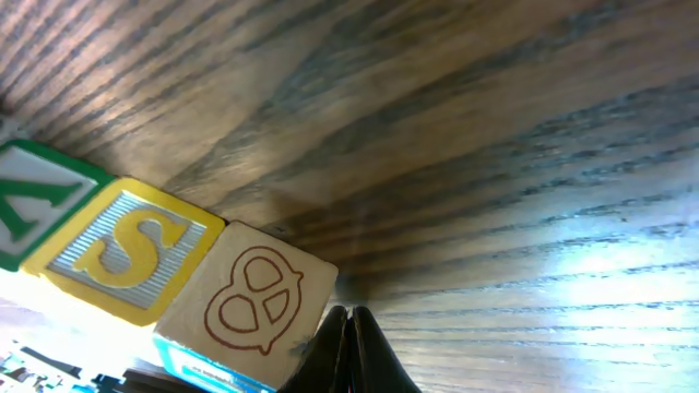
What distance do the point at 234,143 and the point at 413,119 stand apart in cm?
3.5

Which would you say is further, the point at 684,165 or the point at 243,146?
the point at 243,146

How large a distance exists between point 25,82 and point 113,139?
20 millimetres

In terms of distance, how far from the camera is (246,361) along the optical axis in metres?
0.072

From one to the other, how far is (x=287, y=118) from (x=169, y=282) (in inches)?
1.81

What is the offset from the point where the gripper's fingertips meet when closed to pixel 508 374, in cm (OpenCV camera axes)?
(4.5, 1.5, 0.3)

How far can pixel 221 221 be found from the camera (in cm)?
8.7

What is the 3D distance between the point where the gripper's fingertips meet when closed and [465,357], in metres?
0.036

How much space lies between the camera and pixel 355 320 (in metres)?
0.082

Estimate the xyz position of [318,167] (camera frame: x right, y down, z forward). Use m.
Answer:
(-0.005, -0.005, 0.065)

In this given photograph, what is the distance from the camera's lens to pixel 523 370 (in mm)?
94

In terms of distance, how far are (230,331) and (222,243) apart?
0.78 inches

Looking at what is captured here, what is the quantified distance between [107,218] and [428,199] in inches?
2.82

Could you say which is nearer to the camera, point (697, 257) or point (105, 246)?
point (697, 257)

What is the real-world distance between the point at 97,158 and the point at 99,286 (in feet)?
0.111

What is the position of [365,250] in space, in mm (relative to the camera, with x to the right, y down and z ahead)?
(4, 12, 78)

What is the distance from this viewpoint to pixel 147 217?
0.271 feet

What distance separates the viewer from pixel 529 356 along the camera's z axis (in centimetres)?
8.7

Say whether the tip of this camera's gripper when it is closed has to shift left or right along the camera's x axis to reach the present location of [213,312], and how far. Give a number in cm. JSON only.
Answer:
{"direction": "left", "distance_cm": 2.8}

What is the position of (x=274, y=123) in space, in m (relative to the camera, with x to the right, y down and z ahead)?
(-0.012, -0.012, 0.061)

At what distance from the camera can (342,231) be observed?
77mm

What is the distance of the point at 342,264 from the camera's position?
8.6 cm

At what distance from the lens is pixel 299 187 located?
0.071 m

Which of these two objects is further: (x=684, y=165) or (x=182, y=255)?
(x=182, y=255)
